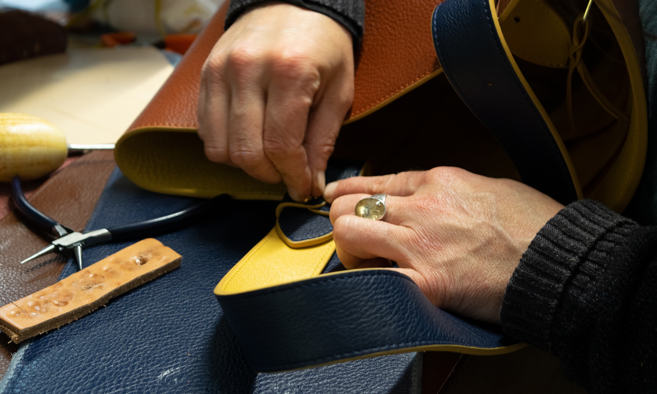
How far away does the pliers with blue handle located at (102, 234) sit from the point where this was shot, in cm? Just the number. 32.8
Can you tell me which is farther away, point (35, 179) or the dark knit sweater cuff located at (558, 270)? point (35, 179)
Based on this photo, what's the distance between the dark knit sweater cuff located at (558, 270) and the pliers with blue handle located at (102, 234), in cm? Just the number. 24.6
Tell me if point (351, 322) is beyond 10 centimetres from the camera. yes
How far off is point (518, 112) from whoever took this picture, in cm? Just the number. 29.1
